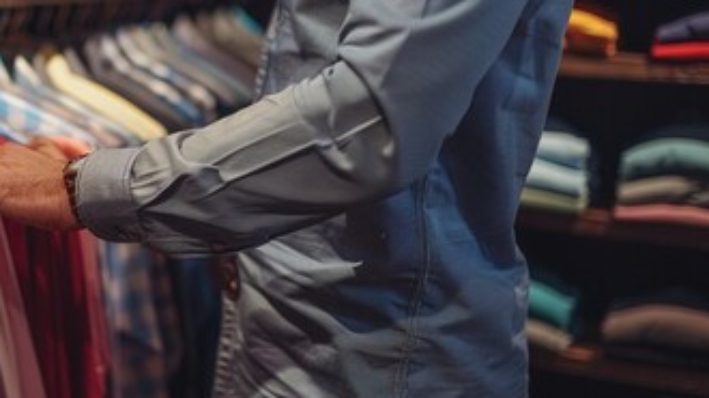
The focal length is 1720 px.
Q1. How far does the camera sit from the folded shirt stack at (559,171)?
A1. About 2.55 m.

Q2. How far does the camera sit from the shirt cuff at (108,194)?
A2. About 1.66 m.

Q3. How far does the camera sit from point (439,72)?
A3. About 1.54 m.

Q4. How far does the camera sit from point (125,289)?
A4. About 2.16 m.

Q5. How far does the camera sit from point (432,377)?
A5. About 1.80 m.

Q6. How far does the camera sit from point (424,340)?
A6. About 1.80 m.

Q7. Work out how far the shirt cuff at (108,194) is from the folded shirt stack at (559,171).
A7. About 1.11 m.

